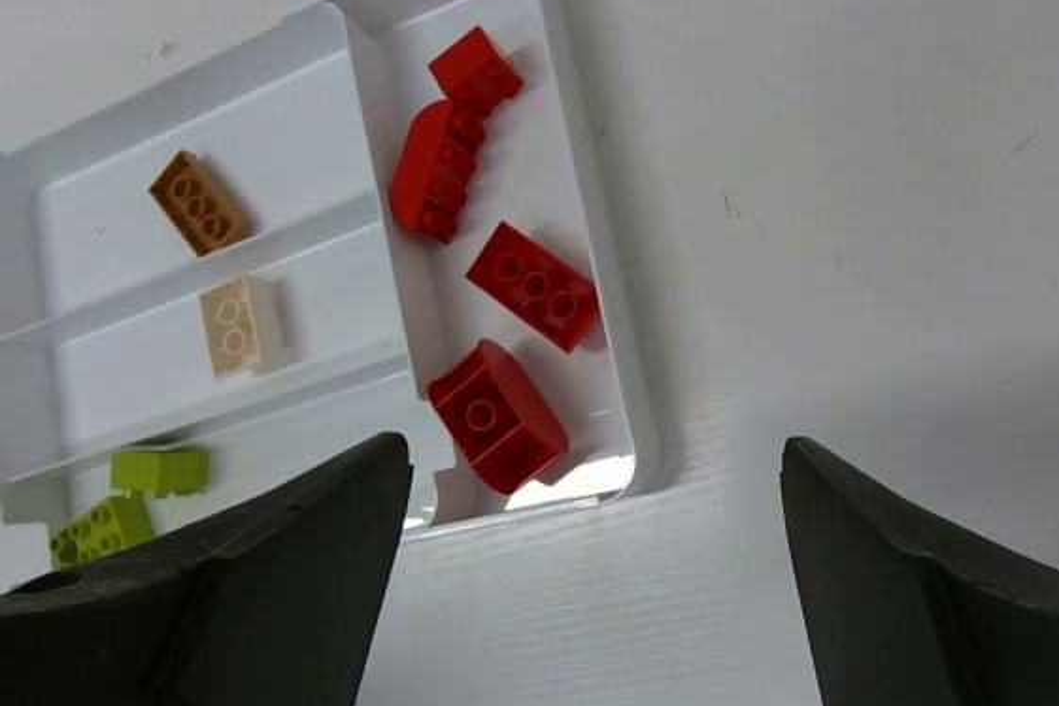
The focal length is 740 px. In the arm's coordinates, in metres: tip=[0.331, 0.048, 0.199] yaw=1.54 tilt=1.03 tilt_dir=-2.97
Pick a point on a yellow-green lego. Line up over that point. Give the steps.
Yellow-green lego: pixel (161, 474)
Spot straight below the gripper: (743, 450)
Offset right in the picture: about -0.286 m
Offset up in the picture: about -0.015 m
Picture right, in the arm's axes = (cos(yaw), sin(yaw)) = (cos(1.54), sin(1.54)) = (0.031, 1.000)
Picture up, in the arm's axes = (-sin(yaw), cos(yaw)) = (-1.000, 0.031)
Move = offset right * picture right + offset up * picture up = -0.286 * (0.031, 1.000) + (-0.015) * (-1.000, 0.031) = (0.006, -0.286) m
New position = tip + move = (0.331, 0.048) + (0.006, -0.286) = (0.337, -0.238) m
Distance to move = sqrt(0.006^2 + (-0.286)^2) = 0.286 m
Lined up already (within 0.02 m)? 0.286 >= 0.02, so no
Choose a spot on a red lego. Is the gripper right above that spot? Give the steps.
Red lego: pixel (521, 276)
Spot straight below the gripper: (743, 450)
Offset right in the picture: about -0.093 m
Offset up in the picture: about 0.076 m
Picture right, in the arm's axes = (cos(yaw), sin(yaw)) = (cos(1.54), sin(1.54)) = (0.031, 1.000)
Picture up, in the arm's axes = (-sin(yaw), cos(yaw)) = (-1.000, 0.031)
Move = offset right * picture right + offset up * picture up = -0.093 * (0.031, 1.000) + 0.076 * (-1.000, 0.031) = (-0.079, -0.091) m
New position = tip + move = (0.331, 0.048) + (-0.079, -0.091) = (0.252, -0.043) m
Distance to move = sqrt((-0.079)^2 + (-0.091)^2) = 0.121 m
Lined up (within 0.02 m)? 0.121 >= 0.02, so no
